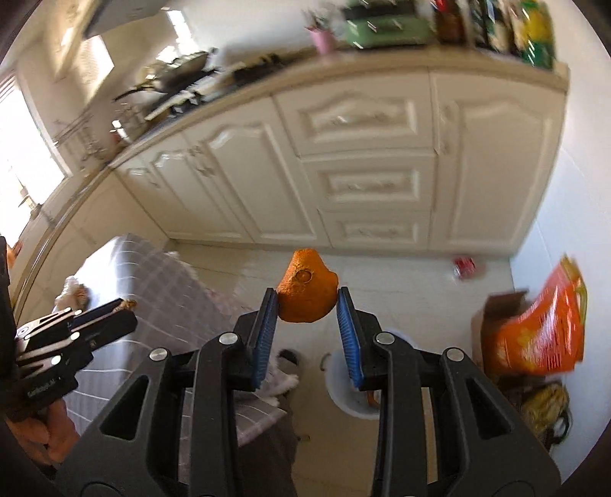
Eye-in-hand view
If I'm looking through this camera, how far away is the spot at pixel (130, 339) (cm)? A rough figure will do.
20

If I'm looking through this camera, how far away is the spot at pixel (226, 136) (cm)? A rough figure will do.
70

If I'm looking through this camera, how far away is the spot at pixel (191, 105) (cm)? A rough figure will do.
79

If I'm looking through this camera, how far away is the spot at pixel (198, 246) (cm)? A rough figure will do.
146

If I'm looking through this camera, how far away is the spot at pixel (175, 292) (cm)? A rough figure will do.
36

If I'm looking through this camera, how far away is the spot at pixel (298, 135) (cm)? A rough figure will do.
64

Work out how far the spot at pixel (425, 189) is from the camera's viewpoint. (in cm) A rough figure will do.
64

